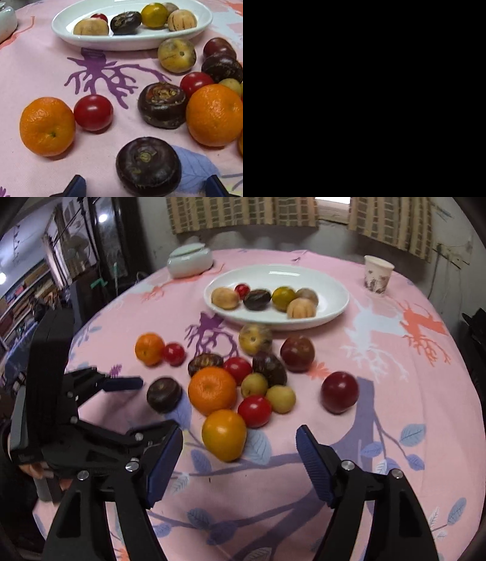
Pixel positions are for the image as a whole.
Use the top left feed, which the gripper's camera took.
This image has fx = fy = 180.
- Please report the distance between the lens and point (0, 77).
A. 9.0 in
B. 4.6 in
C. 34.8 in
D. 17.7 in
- A
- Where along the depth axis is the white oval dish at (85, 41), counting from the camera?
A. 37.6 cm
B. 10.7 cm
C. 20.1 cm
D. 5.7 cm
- C
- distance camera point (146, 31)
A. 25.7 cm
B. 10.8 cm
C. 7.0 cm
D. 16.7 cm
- A
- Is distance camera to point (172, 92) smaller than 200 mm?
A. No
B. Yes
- B
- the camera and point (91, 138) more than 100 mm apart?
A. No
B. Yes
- B
